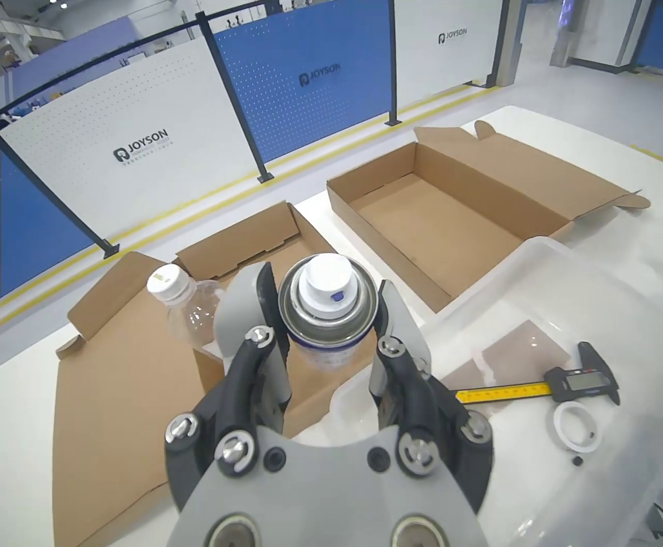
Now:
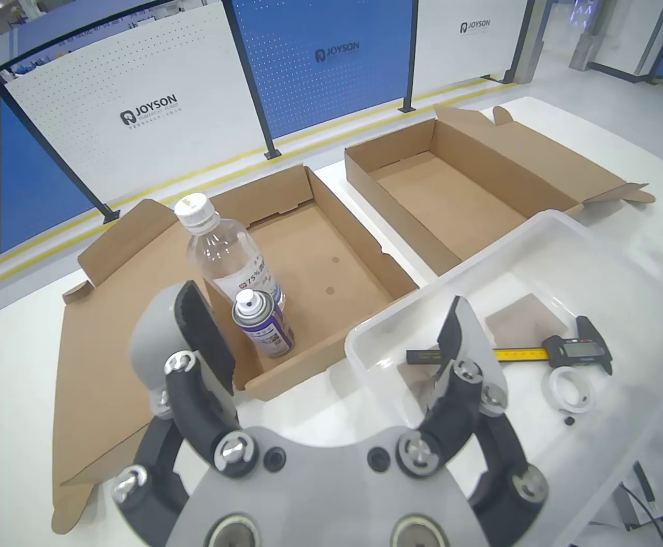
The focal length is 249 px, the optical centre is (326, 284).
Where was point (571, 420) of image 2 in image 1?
[579, 460]
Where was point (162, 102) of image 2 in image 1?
[154, 137]
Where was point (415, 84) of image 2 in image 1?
[399, 97]
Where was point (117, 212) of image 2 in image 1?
[116, 246]
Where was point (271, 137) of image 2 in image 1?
[263, 161]
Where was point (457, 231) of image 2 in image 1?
[446, 257]
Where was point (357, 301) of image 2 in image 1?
hidden
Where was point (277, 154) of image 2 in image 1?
[270, 177]
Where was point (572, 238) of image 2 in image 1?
[564, 264]
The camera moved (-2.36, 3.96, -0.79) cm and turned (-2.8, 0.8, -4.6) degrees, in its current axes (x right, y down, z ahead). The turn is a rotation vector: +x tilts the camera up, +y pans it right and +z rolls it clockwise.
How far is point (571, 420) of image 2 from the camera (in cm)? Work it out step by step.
In image 1: (579, 460)
Lens distortion: too large to triangulate
Depth by eye ≈ 23.5 cm
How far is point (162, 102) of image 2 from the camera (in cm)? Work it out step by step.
In image 1: (154, 137)
Lens distortion: too large to triangulate
Depth by eye ≈ 164.2 cm
